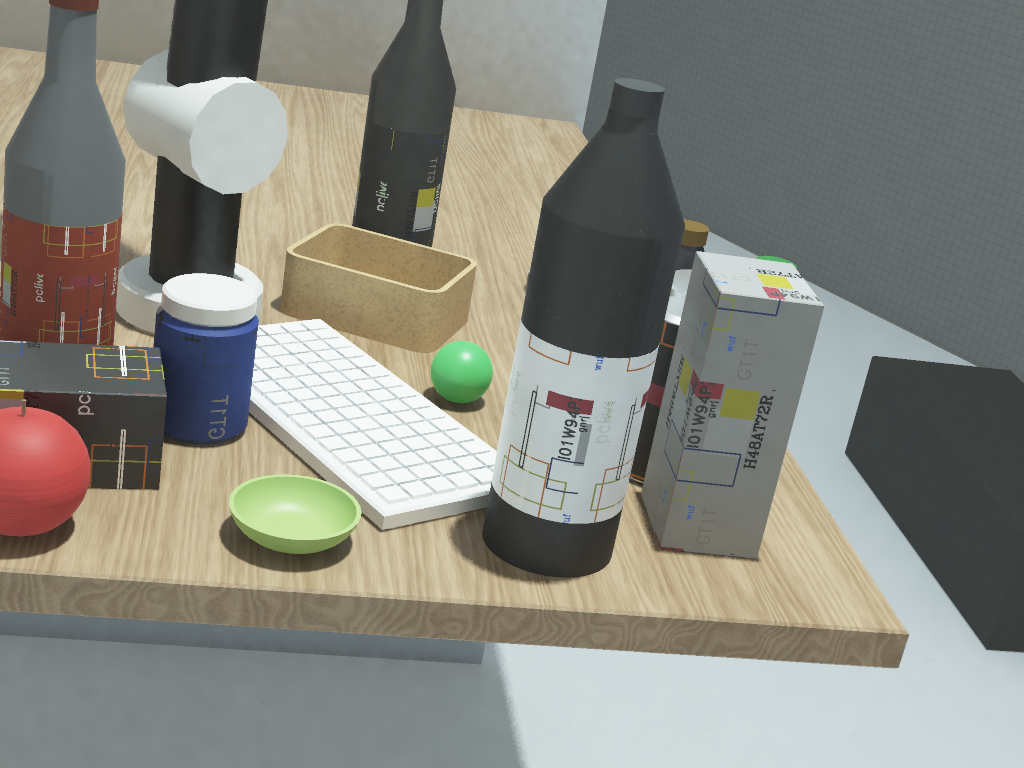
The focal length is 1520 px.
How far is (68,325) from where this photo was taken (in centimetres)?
100.8

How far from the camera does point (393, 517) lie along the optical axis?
991mm

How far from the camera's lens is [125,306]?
4.002 ft

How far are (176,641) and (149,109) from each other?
137.4cm

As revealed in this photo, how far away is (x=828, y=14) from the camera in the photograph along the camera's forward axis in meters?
4.447

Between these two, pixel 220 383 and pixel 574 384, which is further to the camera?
pixel 220 383

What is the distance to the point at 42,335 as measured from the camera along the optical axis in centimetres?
100.7

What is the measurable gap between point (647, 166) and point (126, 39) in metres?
1.282

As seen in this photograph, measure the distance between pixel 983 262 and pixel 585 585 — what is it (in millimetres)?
3419

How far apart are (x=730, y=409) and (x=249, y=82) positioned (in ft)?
1.479

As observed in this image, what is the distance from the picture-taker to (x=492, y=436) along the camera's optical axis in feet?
3.773

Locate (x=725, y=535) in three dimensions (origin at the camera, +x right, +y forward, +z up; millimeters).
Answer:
(145, 1032, -103)

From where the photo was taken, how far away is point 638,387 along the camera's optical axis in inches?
36.93

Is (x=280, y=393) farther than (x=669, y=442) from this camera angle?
Yes

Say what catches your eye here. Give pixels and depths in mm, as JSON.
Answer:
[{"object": "jar", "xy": [206, 356], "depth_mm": 1026}, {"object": "bottle", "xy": [587, 346], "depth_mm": 911}]

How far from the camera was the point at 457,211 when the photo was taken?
165.0 cm

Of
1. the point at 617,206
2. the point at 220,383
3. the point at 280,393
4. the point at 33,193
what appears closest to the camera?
the point at 617,206

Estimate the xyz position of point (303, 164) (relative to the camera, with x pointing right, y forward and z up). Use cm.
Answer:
(-23.5, 171.4, 24.7)
